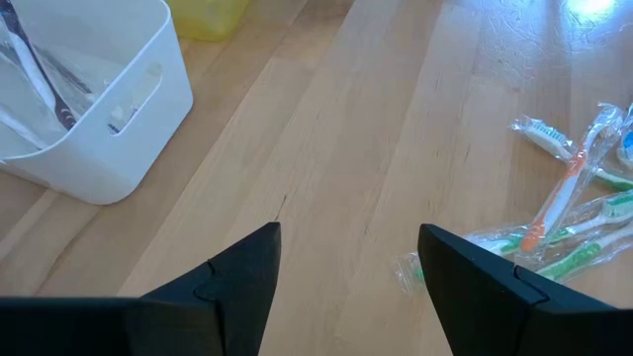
<question>Looking at this photo, is point (583, 48) or point (616, 113) farther from where the picture was taken?</question>
<answer>Point (583, 48)</answer>
<question>Point (29, 293) vs point (81, 62), which is nearer the lens?</question>
<answer>Point (29, 293)</answer>
<question>Which has more distance from the camera: point (560, 63) or point (260, 262)?</question>
<answer>Point (560, 63)</answer>
<question>i need the depth for point (341, 224)</question>
<answer>Around 23.6 cm</answer>
